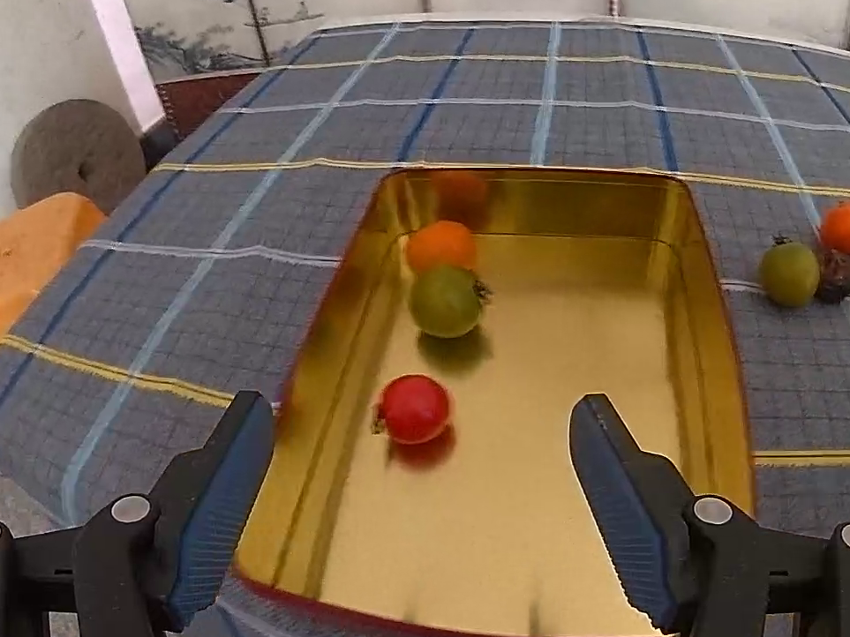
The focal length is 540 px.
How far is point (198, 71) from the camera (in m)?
1.53
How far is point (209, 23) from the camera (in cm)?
139.5
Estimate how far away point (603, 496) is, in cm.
9.0
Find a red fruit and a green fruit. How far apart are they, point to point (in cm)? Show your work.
Red fruit: pixel (414, 407), depth: about 21.8 cm
Green fruit: pixel (786, 267), depth: about 24.1 cm
Offset across the image: about 20.5 cm
Depth offset = 24.1 - 21.8 = 2.3 cm
Total distance = sqrt(offset across the image^2 + depth offset^2) = sqrt(20.5^2 + 2.3^2) = 20.6 cm
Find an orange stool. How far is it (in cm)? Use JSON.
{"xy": [26, 247], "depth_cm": 70.7}
